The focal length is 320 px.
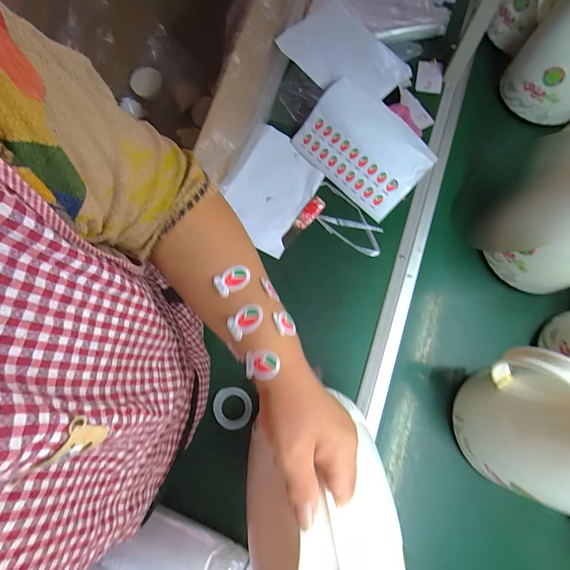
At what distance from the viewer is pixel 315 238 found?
57.4 centimetres

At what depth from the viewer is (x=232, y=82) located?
0.564 meters

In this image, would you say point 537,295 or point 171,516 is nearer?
point 171,516

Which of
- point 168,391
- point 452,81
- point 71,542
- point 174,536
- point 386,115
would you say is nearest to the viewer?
point 71,542

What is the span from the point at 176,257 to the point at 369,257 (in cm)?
37.3

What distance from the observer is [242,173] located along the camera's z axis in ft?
1.969

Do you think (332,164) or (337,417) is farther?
(332,164)

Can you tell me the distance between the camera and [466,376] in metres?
0.508

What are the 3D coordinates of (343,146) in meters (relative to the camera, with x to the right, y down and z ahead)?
(0.106, -0.249, 0.576)

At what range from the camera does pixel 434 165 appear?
585 mm

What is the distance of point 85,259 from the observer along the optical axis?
0.197 metres

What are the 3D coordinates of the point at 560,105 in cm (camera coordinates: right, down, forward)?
(50.6, -33.0, 58.7)

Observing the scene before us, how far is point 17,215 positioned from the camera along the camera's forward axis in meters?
0.157

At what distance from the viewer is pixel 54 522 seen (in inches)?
8.02

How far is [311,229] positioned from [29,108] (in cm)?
45.3

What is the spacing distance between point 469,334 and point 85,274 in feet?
2.047

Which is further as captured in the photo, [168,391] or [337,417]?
[168,391]

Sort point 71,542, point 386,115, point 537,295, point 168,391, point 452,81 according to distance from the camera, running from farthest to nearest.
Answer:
1. point 452,81
2. point 386,115
3. point 537,295
4. point 168,391
5. point 71,542

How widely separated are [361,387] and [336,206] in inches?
12.80

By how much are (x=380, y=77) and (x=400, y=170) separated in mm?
211

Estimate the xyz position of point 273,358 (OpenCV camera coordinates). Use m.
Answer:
(-0.009, 0.057, 0.247)

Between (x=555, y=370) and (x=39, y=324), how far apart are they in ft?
1.406

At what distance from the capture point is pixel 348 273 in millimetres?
551
